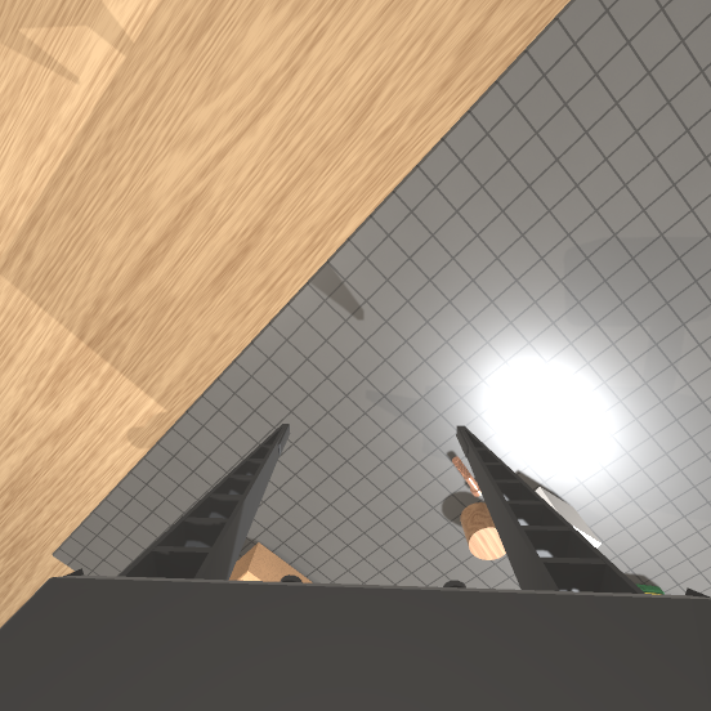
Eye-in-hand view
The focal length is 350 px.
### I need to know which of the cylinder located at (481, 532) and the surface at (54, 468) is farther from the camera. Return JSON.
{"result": "surface at (54, 468)"}

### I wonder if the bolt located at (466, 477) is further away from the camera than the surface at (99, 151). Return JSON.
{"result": false}

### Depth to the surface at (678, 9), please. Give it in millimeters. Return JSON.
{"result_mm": 174}

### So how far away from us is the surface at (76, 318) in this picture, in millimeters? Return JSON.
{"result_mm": 1009}

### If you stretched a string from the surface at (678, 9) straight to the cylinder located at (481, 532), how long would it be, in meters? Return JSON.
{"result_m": 0.315}

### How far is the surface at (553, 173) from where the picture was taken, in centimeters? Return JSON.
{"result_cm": 19.8}

